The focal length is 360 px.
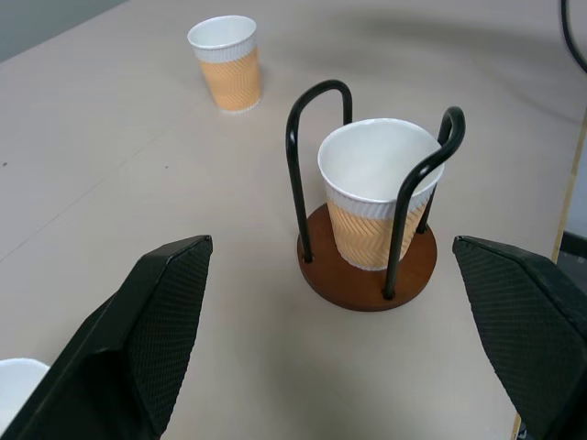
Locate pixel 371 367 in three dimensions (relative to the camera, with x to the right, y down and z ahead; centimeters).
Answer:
(4.8, 9.0, 22.2)

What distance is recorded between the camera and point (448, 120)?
0.603 feet

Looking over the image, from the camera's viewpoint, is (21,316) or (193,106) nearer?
(21,316)

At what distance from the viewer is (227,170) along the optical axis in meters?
0.35

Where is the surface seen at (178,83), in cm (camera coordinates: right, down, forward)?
(-15.3, -18.3, 47.5)

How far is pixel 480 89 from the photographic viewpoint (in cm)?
38.7

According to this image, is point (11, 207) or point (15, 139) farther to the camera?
point (15, 139)

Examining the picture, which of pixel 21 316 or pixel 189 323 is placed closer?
pixel 189 323

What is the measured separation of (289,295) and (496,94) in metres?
0.31

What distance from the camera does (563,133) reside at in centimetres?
33.3

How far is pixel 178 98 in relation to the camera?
45.1 centimetres

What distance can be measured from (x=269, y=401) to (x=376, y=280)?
10.5 centimetres

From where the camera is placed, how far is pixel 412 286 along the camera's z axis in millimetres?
244

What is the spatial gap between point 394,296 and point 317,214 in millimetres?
92

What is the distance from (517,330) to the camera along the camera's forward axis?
0.07 meters

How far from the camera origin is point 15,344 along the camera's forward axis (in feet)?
0.86

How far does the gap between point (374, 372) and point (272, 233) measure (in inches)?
5.21

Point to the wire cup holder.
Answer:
(368, 270)
